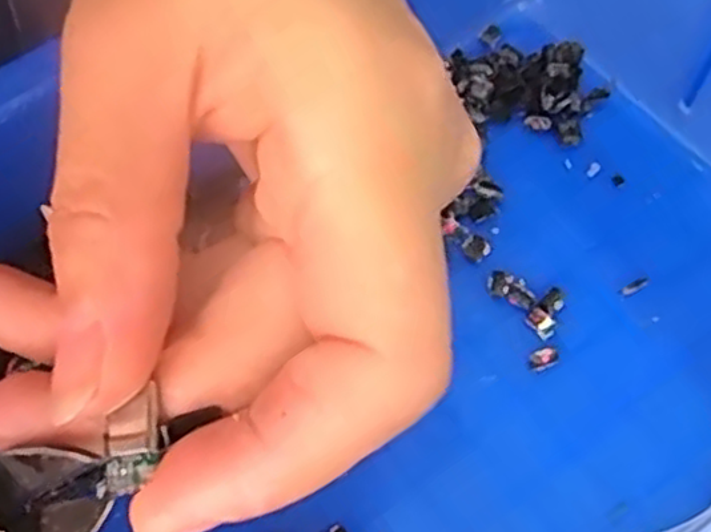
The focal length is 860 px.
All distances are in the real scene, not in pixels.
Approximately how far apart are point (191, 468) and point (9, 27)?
7.05 inches

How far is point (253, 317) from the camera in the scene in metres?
0.12

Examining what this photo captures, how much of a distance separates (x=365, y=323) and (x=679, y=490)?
0.16 metres

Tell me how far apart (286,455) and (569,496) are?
14.3 centimetres

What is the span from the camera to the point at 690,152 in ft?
0.94

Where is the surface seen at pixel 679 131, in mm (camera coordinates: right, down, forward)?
(106, -44, 287)

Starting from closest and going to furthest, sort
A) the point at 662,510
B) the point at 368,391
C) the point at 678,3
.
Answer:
the point at 368,391
the point at 662,510
the point at 678,3

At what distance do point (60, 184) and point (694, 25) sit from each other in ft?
0.70

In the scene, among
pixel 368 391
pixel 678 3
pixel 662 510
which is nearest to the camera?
pixel 368 391

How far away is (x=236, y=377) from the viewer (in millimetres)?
121

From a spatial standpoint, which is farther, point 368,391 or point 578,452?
point 578,452

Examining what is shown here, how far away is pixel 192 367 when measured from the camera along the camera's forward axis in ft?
0.40

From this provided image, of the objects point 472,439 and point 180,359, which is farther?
point 472,439

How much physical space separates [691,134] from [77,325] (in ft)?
0.75

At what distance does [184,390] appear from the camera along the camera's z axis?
0.12 m

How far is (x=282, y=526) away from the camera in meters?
0.22

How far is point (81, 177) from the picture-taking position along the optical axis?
0.398 feet

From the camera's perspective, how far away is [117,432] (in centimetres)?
12.2

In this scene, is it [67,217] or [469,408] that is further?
[469,408]

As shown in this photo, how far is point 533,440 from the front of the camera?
236 millimetres

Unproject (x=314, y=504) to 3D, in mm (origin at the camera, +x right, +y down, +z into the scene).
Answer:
(-11, 63, 221)

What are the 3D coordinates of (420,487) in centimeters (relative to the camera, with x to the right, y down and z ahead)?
(1.7, 6.0, 22.8)
